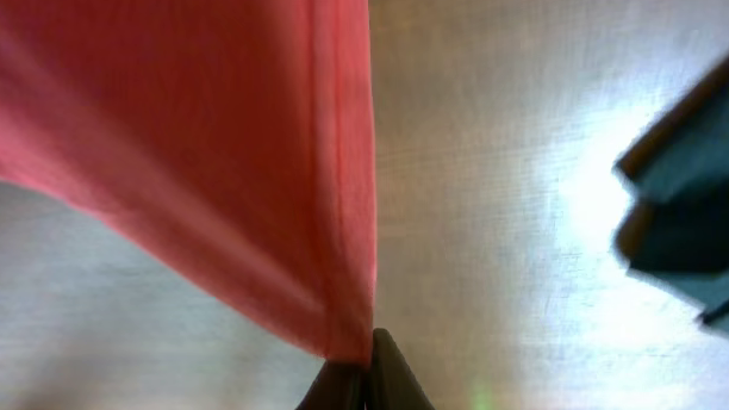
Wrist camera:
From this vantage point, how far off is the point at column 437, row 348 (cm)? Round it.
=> 20 cm
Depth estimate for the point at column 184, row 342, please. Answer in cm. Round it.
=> 23 cm
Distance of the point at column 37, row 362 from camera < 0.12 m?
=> No
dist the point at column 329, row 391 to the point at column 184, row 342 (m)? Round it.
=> 0.20 m
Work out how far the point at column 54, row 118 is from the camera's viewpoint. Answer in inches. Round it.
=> 6 in
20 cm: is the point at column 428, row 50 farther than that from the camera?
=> No
